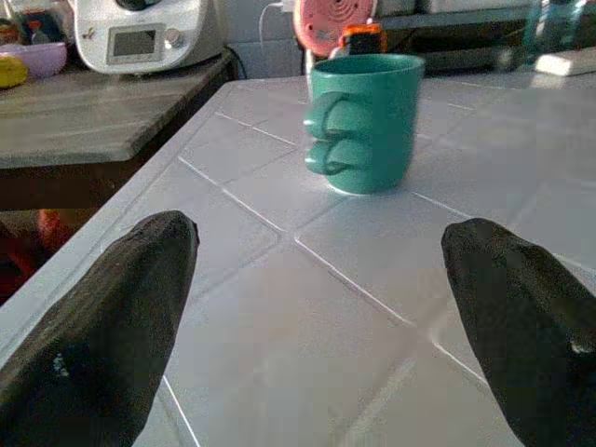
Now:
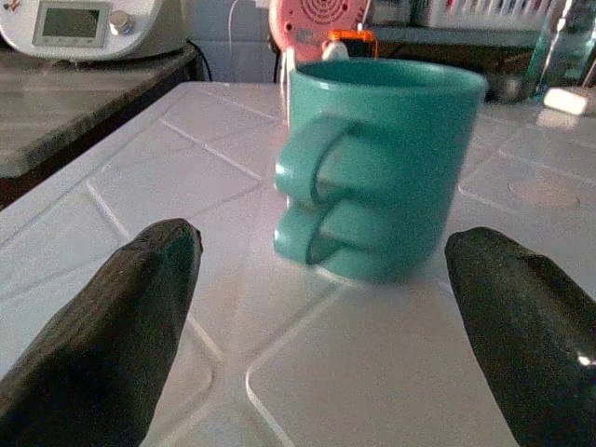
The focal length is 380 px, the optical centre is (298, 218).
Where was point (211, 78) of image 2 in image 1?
[246, 74]
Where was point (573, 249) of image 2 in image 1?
[512, 169]
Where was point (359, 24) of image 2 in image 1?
[369, 19]
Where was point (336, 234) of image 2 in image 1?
[341, 159]
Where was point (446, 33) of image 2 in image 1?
[448, 15]
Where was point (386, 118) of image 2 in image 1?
[362, 89]
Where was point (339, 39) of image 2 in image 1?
[352, 34]
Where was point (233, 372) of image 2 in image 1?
[289, 236]
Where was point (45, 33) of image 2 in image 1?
[115, 54]
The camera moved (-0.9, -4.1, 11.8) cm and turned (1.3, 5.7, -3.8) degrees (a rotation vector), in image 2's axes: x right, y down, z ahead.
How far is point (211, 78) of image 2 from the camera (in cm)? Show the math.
In image 1: (246, 74)
Lens distortion: small
Corrected for the turn = (246, 74) rotated by (-1.3, -5.7, 3.8) degrees = (217, 77)
Parallax in x = 217 - 211 = 6 px, too small to triangulate
Depth by eye ~ 91.2 cm
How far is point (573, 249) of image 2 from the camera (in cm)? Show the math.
In image 1: (512, 169)
Lens distortion: small
Corrected for the turn = (512, 169) rotated by (-1.3, -5.7, 3.8) degrees = (467, 192)
Parallax in x = 467 - 573 = -106 px
Pixels from centre = 467 - 298 = 169 px
Depth = (focal length * move right - pixels from centre * move ahead) / parallax = (380 * (-0.9) - 169 * 11.8) / (-106) = (-342 - 1994.2) / (-106) = -2336.2 / (-106) = 22.0 cm
